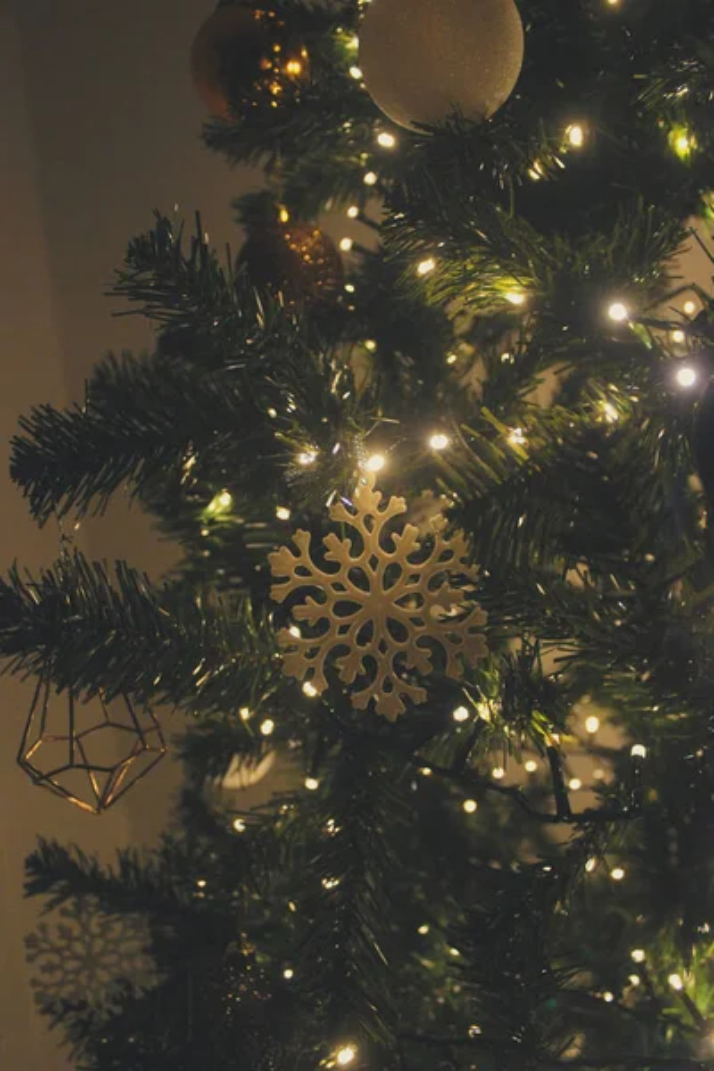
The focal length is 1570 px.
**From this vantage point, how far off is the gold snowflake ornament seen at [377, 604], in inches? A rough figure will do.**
The depth is 27in.

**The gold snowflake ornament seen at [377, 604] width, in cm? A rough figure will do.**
I'd put it at 10cm.

